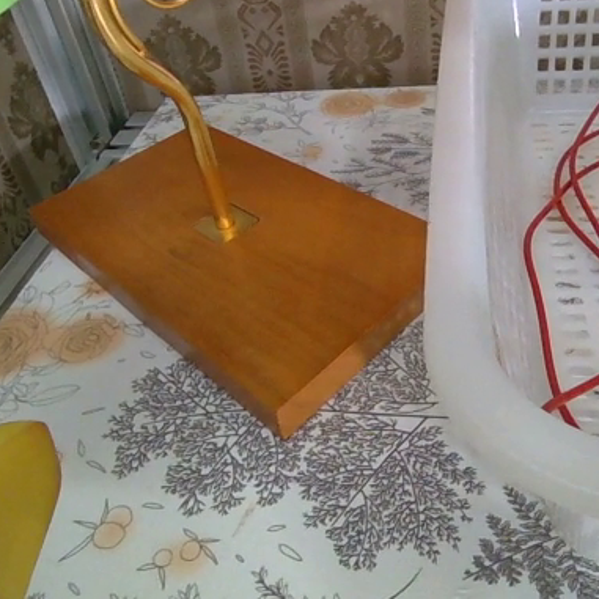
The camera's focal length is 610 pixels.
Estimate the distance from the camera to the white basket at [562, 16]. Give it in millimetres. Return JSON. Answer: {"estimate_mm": 360}
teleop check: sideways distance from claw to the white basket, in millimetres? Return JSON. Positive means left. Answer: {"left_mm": -122}
